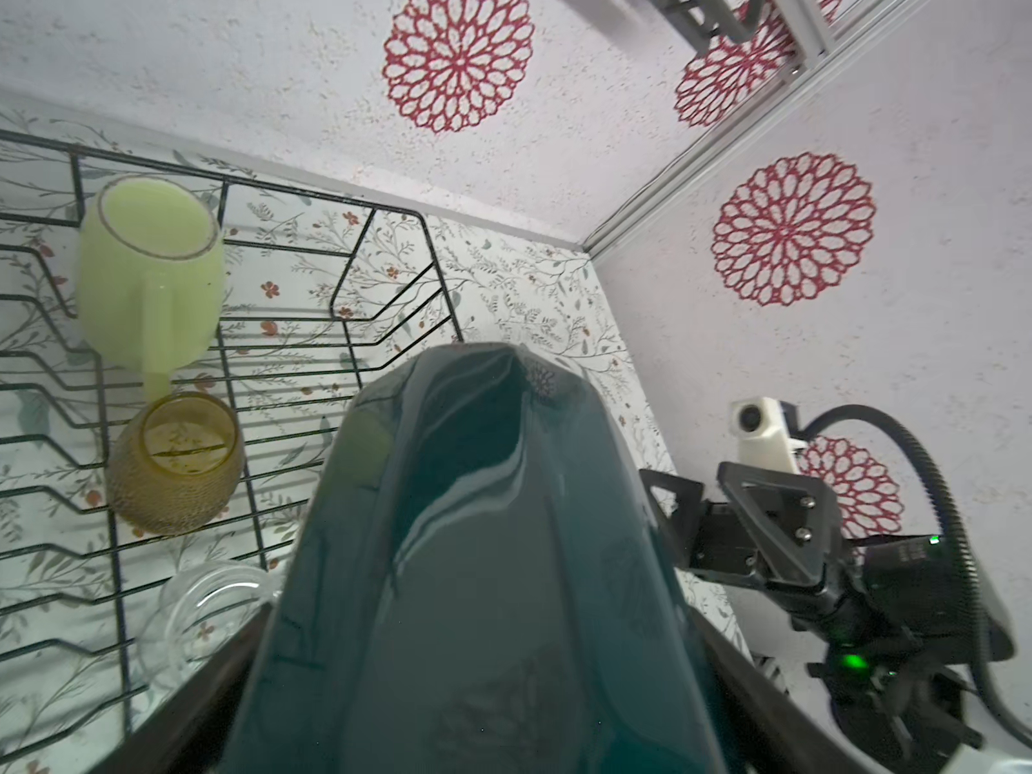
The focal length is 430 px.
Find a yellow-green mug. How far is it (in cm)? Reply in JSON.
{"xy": [150, 288], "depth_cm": 24.5}
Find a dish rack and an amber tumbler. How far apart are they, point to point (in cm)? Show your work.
Dish rack: at (29, 576), depth: about 25.6 cm
Amber tumbler: at (176, 455), depth: about 23.3 cm
Difference across the image: about 12.5 cm
Depth difference = 25.6 - 23.3 = 2.3 cm
Distance = sqrt(difference across the image^2 + depth difference^2) = sqrt(12.5^2 + 2.3^2) = 12.7 cm
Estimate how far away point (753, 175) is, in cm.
68.4
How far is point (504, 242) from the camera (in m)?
0.689
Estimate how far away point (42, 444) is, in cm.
28.1
